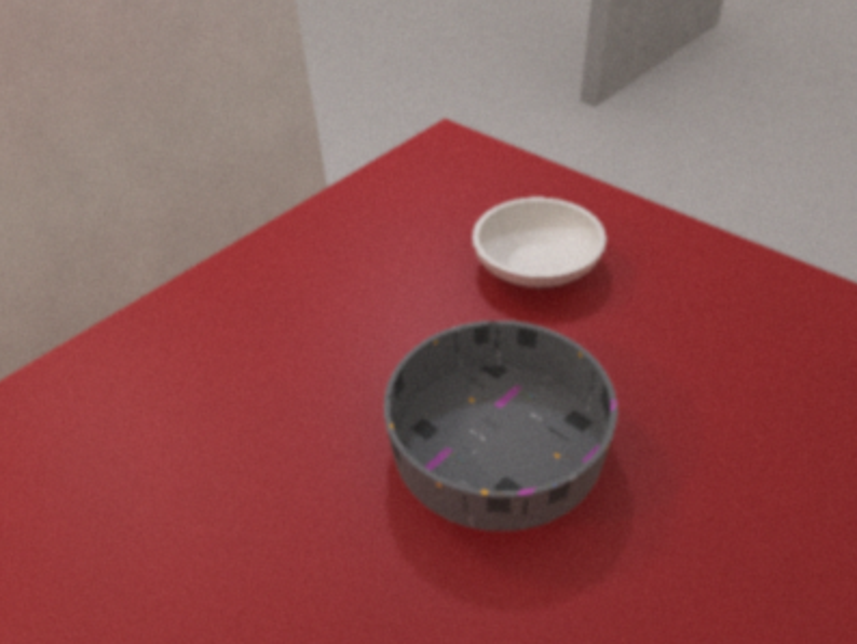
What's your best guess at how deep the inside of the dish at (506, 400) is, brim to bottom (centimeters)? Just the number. 4
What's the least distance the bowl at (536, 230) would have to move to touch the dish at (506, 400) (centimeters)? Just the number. 6
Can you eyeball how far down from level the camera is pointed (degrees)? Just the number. 43
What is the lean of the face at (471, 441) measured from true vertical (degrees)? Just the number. 90
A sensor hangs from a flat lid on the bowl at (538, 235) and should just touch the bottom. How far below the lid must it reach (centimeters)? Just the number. 2
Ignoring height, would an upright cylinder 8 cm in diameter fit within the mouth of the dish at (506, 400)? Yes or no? Yes
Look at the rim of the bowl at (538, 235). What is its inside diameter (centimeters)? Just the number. 9
